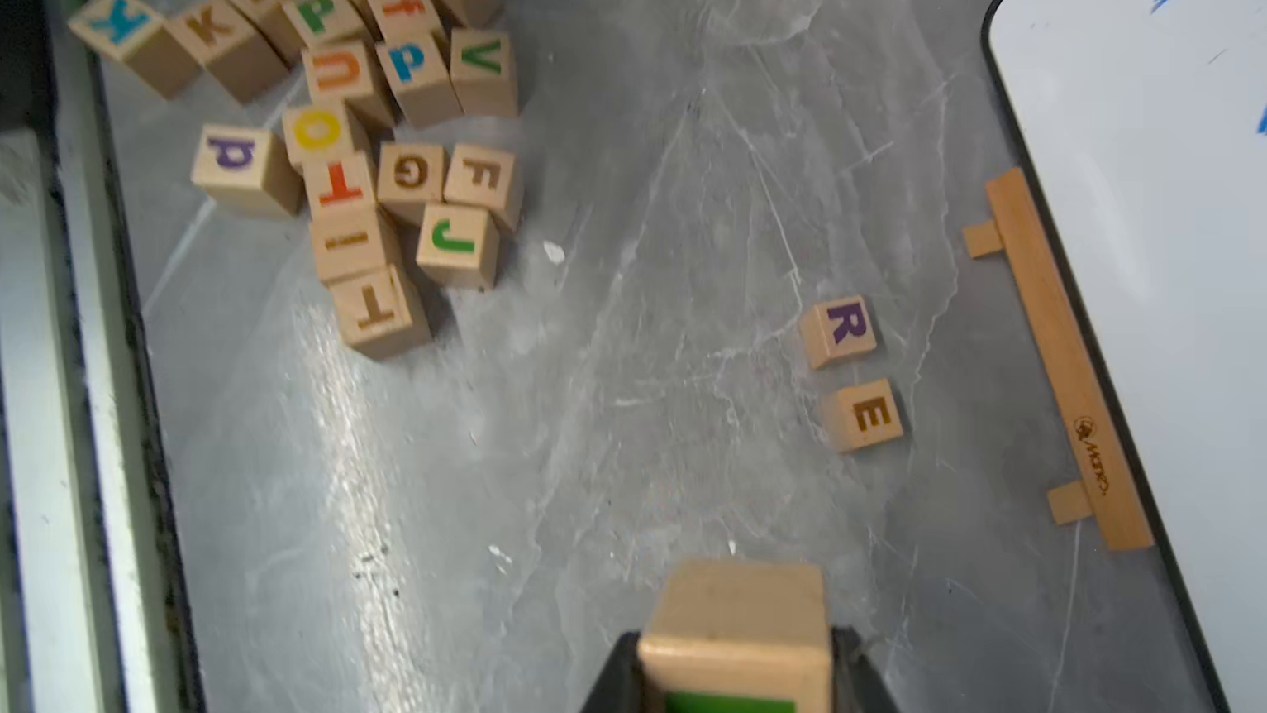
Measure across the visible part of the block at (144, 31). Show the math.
Real span ≈ 2.9 cm
Opposite edges: (121, 64), (158, 13)
Span in pixels = √((158 − 121)² + (64 − 13)²) = 63 px
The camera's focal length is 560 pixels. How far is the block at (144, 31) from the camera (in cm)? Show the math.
Distance from the camera = focal length × real span ÷ span in pixels = 560 × 2.9 ÷ 63 = 25.8 cm
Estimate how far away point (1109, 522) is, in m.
0.28
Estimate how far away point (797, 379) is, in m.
0.32
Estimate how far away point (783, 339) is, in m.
0.33
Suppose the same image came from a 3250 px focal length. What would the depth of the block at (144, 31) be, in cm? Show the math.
Distance from the camera = focal length × real span ÷ span in pixels = 3250 × 2.9 ÷ 63 = 149.6 cm
